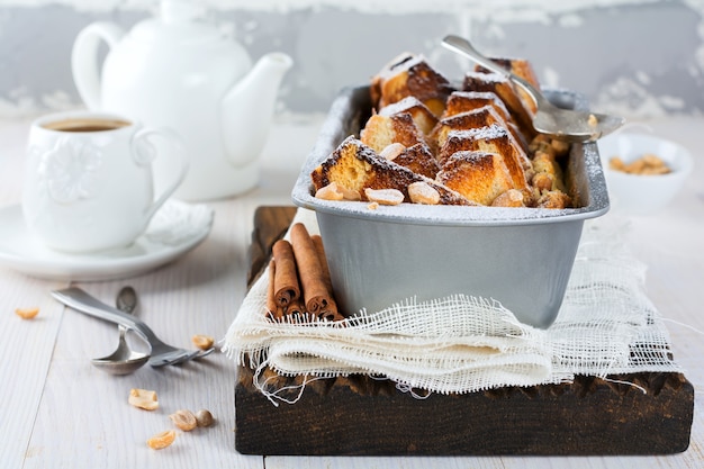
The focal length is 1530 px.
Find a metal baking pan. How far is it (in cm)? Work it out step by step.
Position in the image: (451, 235)
Endpoints: (294, 201), (577, 244)
Apparent span = √((577 − 294)² + (244 − 201)²) = 286 px
Actual span ≈ 11.6 cm
Distance = focal length × actual span / apparent span = 1530 × 11.6 / 286 = 62.1 cm
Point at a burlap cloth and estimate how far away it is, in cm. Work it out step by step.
Position in the image: (472, 334)
Endpoints: (226, 351), (658, 317)
Apparent span = √((658 − 226)² + (351 − 317)²) = 433 px
Actual span ≈ 17.8 cm
Distance = focal length × actual span / apparent span = 1530 × 17.8 / 433 = 62.9 cm
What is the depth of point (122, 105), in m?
0.910
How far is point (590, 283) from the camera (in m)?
0.694
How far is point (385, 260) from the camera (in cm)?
62.0
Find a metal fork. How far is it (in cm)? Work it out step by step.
Position in the image: (129, 322)
Endpoints: (54, 290), (198, 358)
Apparent span = √((198 − 54)² + (358 − 290)²) = 159 px
Actual span ≈ 7.4 cm
Distance = focal length × actual span / apparent span = 1530 × 7.4 / 159 = 71.2 cm
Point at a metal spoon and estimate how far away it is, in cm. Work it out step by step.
Position in the image: (545, 109)
Endpoints: (442, 39), (602, 136)
Apparent span = √((602 − 442)² + (136 − 39)²) = 187 px
Actual span ≈ 9.1 cm
Distance = focal length × actual span / apparent span = 1530 × 9.1 / 187 = 74.5 cm
